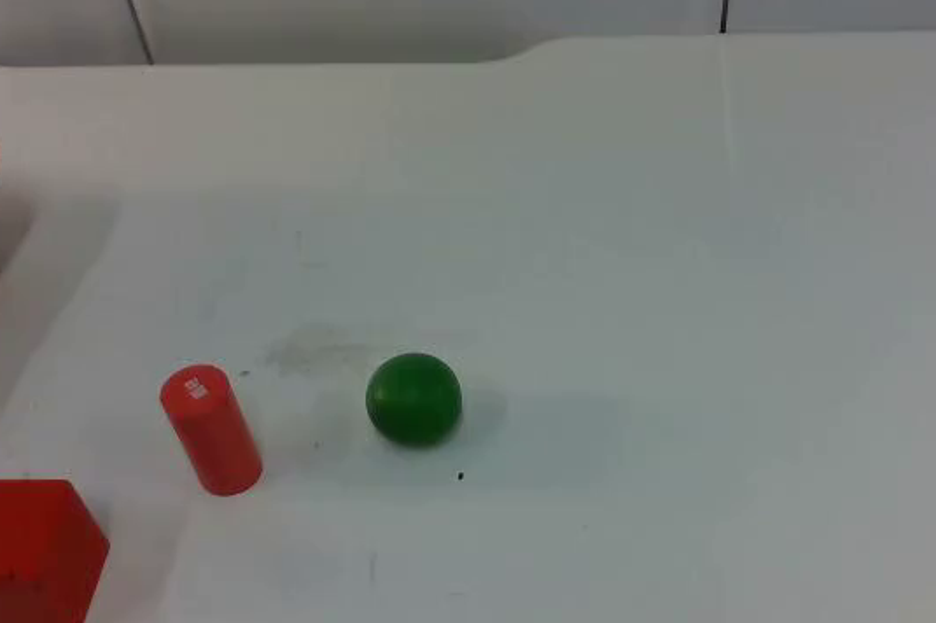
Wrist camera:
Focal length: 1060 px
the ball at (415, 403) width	0.042 m
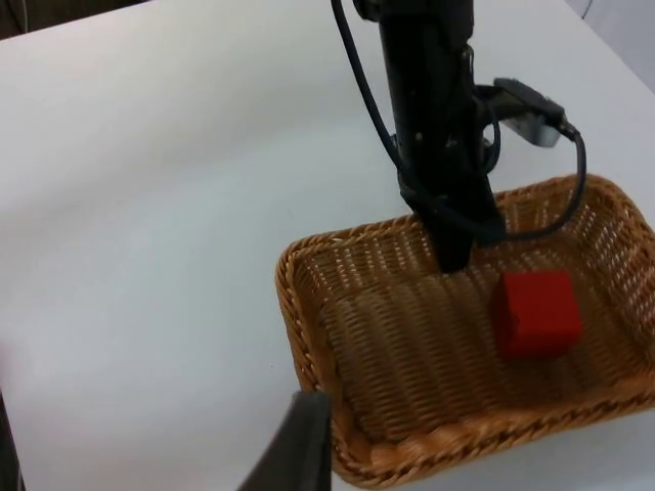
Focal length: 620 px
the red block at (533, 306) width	0.067 m
